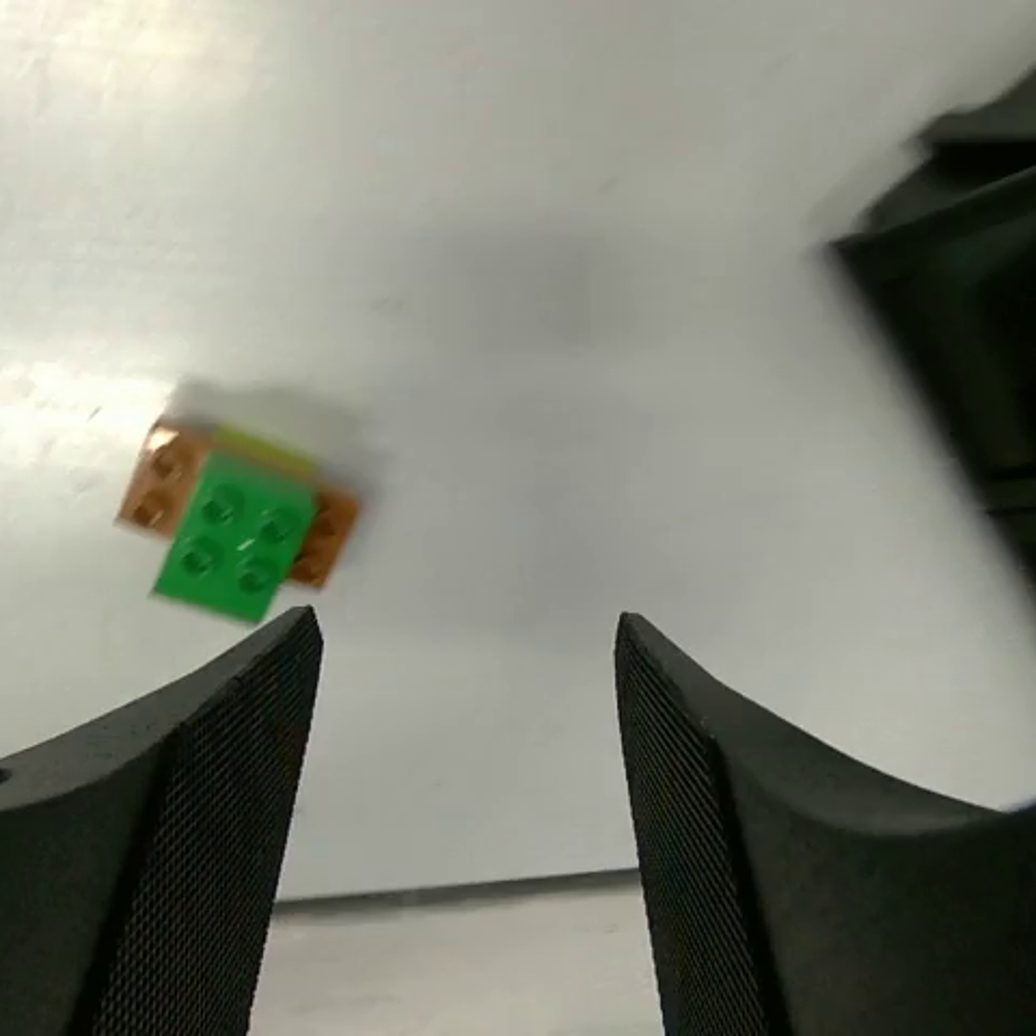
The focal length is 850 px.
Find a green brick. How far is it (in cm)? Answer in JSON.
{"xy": [249, 516], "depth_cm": 22.9}
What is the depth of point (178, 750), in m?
0.086
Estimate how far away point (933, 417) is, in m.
0.286
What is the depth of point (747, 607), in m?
0.334
